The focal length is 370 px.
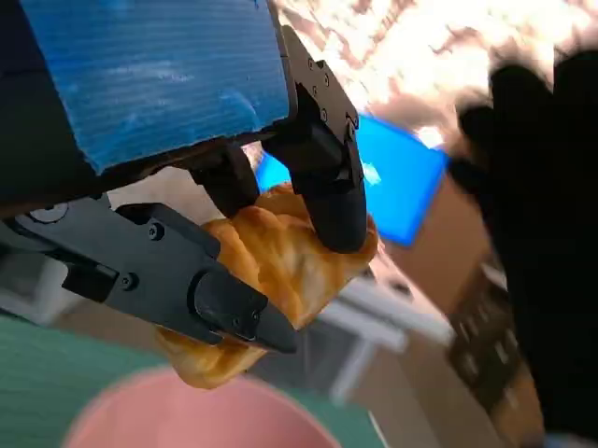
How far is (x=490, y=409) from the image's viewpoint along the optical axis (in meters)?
2.820

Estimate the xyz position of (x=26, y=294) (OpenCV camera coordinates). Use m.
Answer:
(-1.032, 0.259, 1.380)

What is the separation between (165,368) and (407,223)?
1143 millimetres

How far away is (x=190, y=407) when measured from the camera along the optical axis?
0.982 ft

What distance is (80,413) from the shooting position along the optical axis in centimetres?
33.1

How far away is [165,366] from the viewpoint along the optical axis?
1.467 feet

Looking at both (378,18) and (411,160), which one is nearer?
(411,160)

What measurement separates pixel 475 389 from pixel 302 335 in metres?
2.398

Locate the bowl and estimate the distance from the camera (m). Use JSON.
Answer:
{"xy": [188, 415], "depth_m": 0.298}

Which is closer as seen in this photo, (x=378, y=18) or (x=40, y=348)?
(x=40, y=348)

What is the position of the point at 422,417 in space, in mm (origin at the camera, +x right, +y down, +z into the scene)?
(812, 1244, 2361)

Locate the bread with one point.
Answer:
(270,280)

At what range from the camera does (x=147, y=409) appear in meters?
0.268

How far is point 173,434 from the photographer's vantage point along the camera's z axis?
287 millimetres

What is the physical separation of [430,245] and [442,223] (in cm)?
25.8

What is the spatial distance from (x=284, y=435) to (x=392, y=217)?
1158mm

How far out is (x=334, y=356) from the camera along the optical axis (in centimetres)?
147.6

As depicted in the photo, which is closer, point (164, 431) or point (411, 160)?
point (164, 431)

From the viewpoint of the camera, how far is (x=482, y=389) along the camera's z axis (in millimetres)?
2993
